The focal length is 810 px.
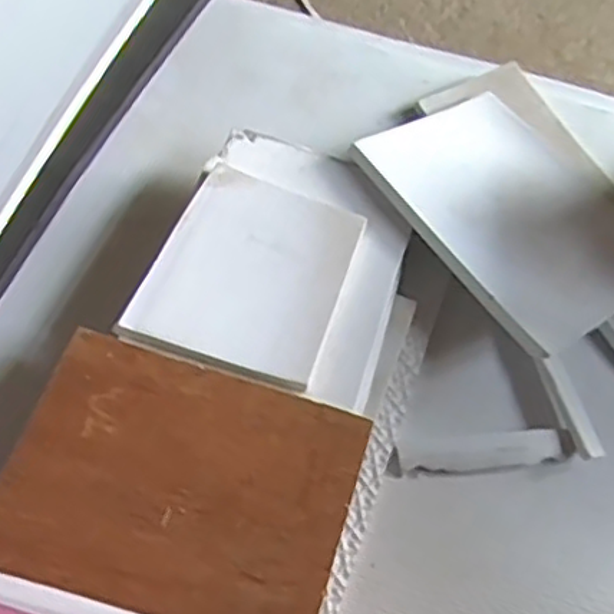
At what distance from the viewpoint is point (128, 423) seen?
55.2 centimetres

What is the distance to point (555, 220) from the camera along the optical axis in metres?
0.670

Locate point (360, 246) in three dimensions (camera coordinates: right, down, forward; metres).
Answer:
(0.043, -0.048, 0.640)

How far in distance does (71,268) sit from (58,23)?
0.821ft

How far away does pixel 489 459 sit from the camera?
61.3 centimetres

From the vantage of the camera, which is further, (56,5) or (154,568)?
(56,5)

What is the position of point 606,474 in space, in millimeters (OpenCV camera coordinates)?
(224, 125, 606)

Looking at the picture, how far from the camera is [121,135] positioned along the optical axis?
75.6cm

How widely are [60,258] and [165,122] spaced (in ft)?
0.564

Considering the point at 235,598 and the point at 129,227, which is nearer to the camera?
the point at 235,598

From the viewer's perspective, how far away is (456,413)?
628 mm

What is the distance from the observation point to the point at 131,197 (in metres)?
0.731

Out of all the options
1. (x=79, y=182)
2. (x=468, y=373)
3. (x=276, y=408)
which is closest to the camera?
(x=276, y=408)

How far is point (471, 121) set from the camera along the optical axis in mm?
722

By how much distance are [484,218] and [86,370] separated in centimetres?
33.2

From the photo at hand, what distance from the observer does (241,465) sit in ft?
1.797

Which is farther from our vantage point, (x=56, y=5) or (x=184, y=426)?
(x=56, y=5)

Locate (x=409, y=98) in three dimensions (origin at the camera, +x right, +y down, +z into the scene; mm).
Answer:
(99, -202, 777)

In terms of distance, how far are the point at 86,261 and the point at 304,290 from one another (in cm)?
21.1

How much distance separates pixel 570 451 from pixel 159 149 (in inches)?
17.58

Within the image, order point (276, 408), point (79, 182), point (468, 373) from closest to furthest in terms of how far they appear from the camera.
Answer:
point (276, 408) → point (468, 373) → point (79, 182)

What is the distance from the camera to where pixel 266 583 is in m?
0.512

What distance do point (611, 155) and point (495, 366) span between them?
0.262m
